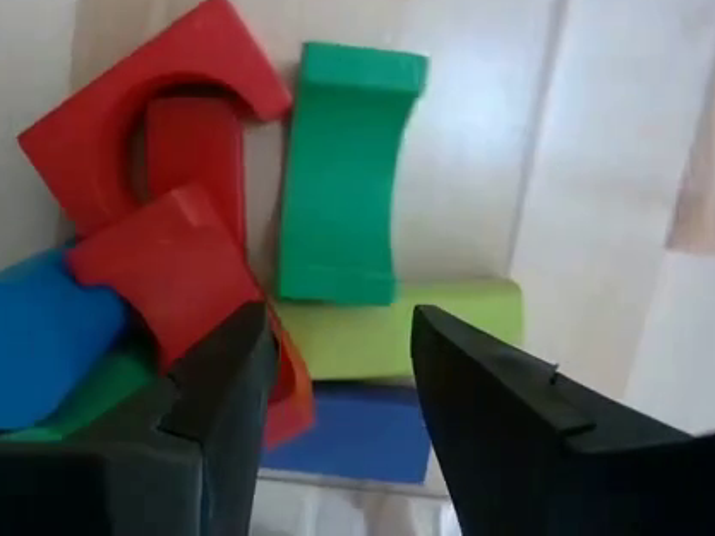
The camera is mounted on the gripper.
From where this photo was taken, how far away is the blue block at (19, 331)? Roughly 4.2 in
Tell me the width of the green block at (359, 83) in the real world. Roughly 1.0 in
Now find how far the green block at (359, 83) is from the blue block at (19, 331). Roughly 3.5 in
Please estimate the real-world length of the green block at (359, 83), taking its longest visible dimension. Roughly 2.4 in
